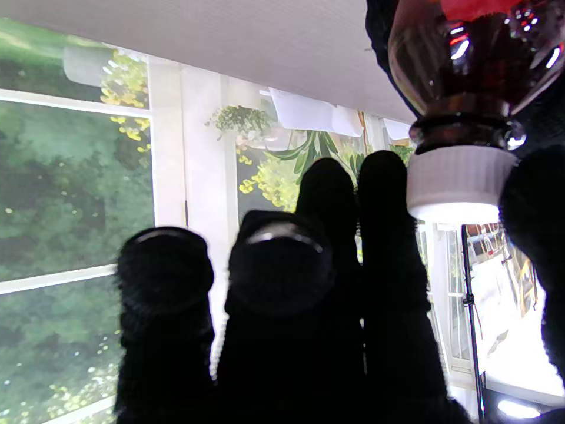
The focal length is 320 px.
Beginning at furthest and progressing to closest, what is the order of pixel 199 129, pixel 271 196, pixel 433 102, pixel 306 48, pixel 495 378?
pixel 495 378 → pixel 271 196 → pixel 199 129 → pixel 306 48 → pixel 433 102

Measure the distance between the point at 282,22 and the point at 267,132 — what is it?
0.22 meters

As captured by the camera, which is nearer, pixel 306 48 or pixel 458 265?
pixel 306 48

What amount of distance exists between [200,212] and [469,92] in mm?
470

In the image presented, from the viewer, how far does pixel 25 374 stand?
37.3 centimetres

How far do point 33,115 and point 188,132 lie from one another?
18.5cm

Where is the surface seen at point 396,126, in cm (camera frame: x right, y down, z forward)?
(33.3, -25.0, 91.8)

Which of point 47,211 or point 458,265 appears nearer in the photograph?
point 47,211

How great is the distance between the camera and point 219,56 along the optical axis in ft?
1.54

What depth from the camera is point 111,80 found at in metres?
0.43

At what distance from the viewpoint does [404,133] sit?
0.97 metres

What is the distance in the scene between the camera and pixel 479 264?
6.320 ft

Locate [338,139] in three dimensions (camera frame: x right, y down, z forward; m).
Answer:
(0.130, -0.167, 0.738)

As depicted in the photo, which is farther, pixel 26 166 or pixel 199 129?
pixel 199 129

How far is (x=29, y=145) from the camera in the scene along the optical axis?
377 mm

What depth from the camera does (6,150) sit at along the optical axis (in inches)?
14.28

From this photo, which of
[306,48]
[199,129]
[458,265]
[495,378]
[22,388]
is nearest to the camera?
[22,388]

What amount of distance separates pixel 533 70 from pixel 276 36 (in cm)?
39.5

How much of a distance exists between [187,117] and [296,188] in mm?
247

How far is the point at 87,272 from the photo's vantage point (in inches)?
16.35

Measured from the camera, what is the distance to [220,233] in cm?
54.3

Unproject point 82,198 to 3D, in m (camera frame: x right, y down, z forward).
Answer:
(-0.247, -0.017, 0.412)

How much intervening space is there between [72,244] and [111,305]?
9.3 cm
